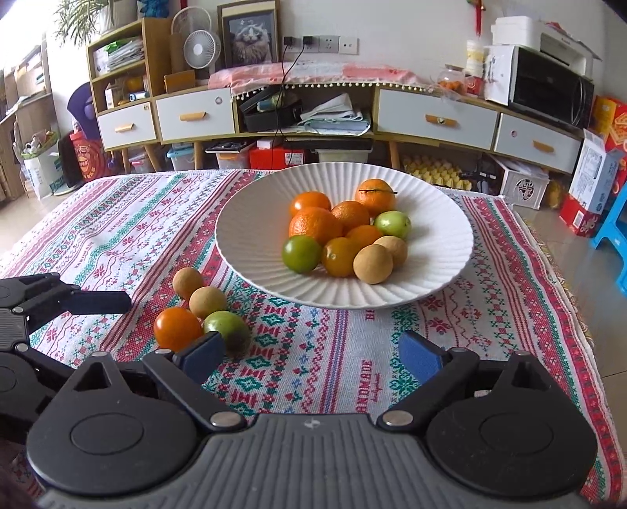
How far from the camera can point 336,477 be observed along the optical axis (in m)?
0.039

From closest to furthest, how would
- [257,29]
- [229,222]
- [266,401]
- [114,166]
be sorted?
[266,401] < [229,222] < [257,29] < [114,166]

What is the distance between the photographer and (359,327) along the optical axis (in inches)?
7.58

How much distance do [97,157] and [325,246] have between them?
1.659 m

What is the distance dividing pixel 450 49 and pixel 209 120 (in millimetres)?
1087

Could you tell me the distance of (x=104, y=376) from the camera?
2.67 inches

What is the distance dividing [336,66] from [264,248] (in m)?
1.015

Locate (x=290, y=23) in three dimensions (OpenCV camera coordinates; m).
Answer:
(-0.089, -1.074, 0.953)

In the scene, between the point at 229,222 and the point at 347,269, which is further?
the point at 229,222

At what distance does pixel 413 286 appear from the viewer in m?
0.176

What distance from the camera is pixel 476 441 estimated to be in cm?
4.2

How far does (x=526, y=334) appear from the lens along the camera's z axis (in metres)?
0.176

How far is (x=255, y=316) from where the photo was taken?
207 mm

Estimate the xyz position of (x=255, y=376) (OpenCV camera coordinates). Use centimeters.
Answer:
(-3.4, 6.7, 16.8)

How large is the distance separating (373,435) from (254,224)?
0.220 m

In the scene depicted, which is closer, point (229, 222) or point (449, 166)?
point (229, 222)

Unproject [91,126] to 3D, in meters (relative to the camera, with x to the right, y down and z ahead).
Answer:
(-1.163, -0.743, 1.084)

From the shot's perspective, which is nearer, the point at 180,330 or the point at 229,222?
the point at 180,330

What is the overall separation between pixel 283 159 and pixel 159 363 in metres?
1.139

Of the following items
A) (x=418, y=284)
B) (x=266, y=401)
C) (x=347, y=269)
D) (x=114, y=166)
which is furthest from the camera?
(x=114, y=166)

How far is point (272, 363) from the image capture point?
17.7 centimetres

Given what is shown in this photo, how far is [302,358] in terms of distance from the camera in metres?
0.180

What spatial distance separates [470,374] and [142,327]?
215 millimetres
